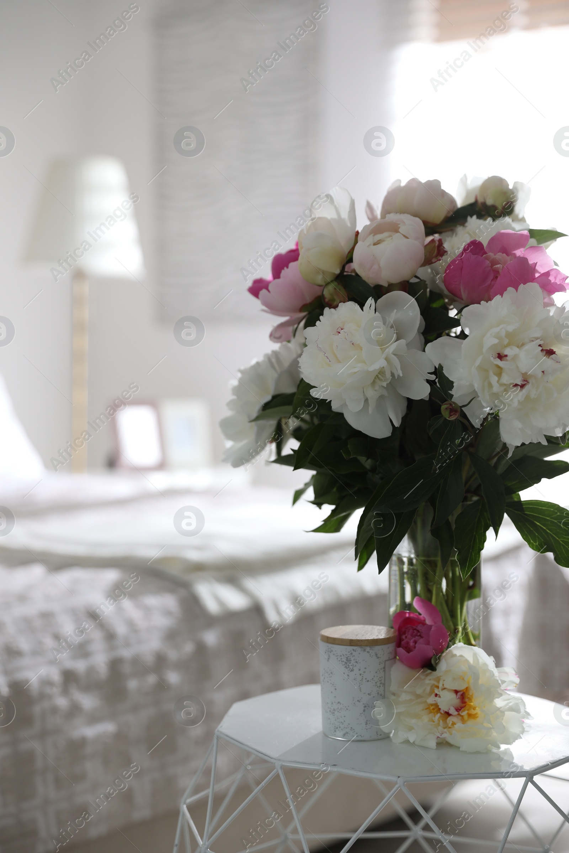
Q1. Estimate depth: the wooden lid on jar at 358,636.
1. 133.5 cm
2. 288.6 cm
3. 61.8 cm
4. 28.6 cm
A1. 1

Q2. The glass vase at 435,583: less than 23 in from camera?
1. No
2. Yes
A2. 1

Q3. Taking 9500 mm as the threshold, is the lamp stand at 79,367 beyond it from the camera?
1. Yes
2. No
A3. 2

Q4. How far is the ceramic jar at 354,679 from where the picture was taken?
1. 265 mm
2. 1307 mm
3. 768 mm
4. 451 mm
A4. 2

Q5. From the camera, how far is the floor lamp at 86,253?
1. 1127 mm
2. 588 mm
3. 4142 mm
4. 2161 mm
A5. 3

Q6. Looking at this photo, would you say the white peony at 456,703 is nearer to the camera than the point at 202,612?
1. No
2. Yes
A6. 2

